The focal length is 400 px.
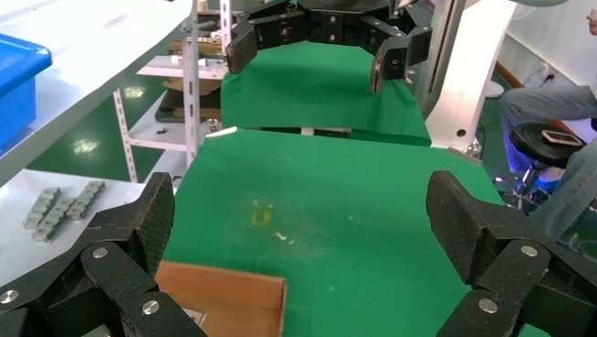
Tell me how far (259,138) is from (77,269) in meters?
0.768

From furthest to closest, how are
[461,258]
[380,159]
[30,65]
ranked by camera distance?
[380,159] > [30,65] > [461,258]

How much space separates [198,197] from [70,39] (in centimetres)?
32.0

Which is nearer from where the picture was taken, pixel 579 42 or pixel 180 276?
pixel 180 276

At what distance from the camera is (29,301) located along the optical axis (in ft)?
0.285

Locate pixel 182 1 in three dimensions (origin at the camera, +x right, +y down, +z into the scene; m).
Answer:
(-0.197, -0.284, 0.655)

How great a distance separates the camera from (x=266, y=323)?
0.505 meters

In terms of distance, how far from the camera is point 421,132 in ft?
4.375

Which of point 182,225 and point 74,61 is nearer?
point 74,61

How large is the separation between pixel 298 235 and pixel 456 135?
156.7 cm

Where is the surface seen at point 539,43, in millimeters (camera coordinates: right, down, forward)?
(1812, -945, 3088)

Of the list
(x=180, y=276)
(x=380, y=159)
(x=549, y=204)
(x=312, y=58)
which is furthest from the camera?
(x=549, y=204)

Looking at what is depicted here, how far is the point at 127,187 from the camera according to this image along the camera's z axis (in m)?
0.878

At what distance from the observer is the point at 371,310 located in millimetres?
541

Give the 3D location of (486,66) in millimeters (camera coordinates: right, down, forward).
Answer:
(826, -452, 1799)

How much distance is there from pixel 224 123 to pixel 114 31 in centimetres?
88.9

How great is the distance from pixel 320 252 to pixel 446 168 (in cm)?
36.3

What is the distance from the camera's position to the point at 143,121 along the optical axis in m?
1.769

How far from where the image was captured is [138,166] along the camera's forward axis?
2.002m

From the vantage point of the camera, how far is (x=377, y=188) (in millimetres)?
755

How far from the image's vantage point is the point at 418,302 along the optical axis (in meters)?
0.559

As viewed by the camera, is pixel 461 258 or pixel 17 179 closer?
pixel 461 258

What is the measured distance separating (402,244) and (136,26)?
52.5 centimetres
